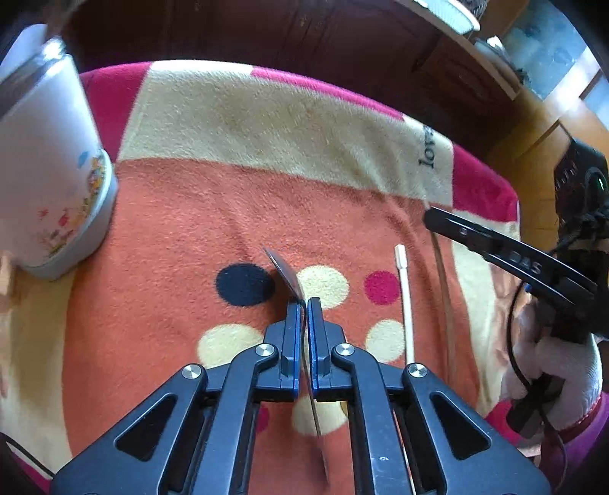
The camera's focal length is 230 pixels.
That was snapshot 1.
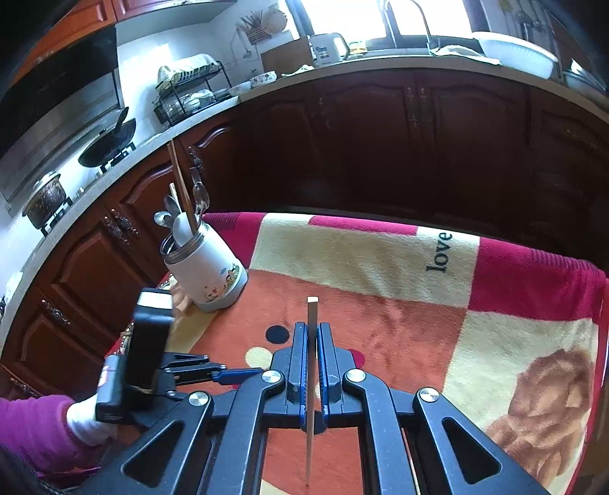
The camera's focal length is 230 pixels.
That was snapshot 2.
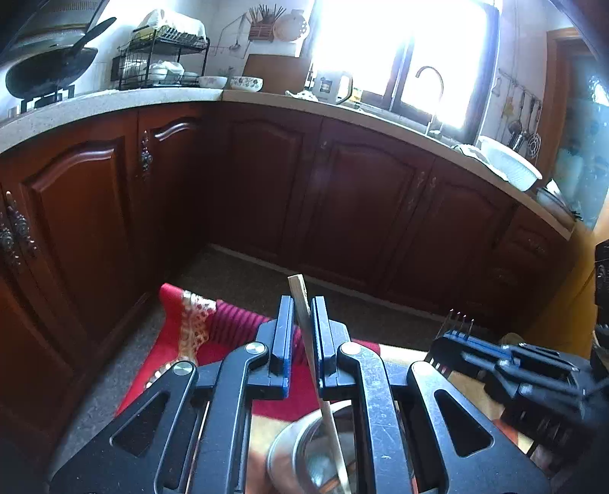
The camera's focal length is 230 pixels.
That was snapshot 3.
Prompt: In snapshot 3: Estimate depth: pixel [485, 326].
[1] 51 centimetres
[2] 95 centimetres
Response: 2

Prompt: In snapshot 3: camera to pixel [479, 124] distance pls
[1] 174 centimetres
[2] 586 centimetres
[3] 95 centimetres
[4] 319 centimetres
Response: 3

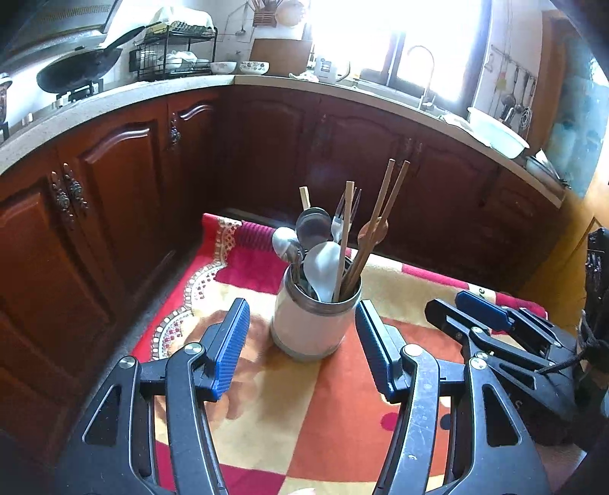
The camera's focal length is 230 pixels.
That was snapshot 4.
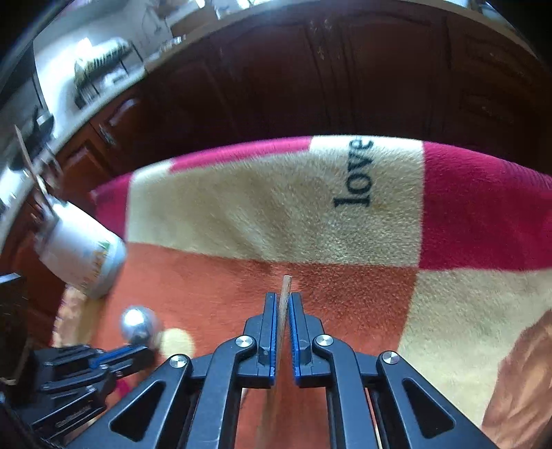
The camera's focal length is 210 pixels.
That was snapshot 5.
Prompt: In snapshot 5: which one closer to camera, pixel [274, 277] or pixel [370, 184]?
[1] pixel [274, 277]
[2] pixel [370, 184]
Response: 2

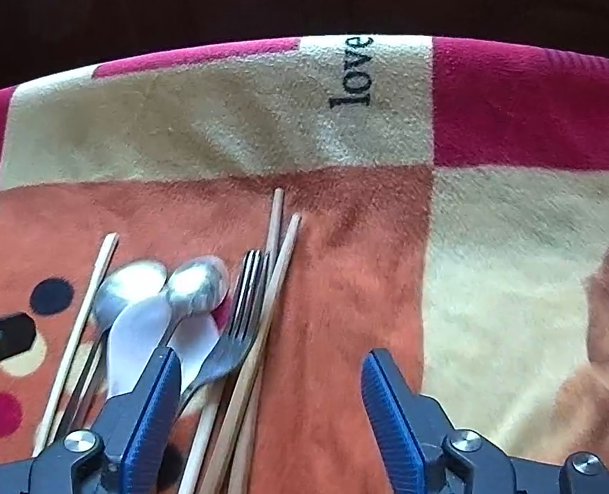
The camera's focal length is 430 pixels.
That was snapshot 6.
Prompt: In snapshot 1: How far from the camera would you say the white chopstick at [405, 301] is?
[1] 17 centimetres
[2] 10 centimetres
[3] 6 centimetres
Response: 1

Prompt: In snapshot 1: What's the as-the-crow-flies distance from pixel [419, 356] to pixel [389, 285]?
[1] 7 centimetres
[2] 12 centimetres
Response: 1

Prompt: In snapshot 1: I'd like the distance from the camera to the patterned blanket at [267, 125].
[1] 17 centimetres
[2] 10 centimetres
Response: 1

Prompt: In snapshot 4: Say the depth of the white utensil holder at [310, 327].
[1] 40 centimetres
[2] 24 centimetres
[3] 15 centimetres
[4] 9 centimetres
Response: 2

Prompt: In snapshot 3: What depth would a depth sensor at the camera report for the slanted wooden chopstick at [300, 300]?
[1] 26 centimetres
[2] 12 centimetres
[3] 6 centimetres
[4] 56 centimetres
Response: 2

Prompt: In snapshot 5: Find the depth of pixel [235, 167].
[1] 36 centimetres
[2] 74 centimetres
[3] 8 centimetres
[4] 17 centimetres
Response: 4

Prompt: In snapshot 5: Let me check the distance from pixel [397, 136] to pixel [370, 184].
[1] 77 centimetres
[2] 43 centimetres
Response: 1

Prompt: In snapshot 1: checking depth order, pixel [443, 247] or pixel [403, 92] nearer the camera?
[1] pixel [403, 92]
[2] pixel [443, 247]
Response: 2

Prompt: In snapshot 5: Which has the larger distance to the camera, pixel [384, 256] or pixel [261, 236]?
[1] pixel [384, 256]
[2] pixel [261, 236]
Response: 2

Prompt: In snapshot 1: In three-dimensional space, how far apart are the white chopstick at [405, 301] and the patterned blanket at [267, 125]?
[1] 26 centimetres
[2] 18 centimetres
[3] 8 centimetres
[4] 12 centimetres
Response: 2

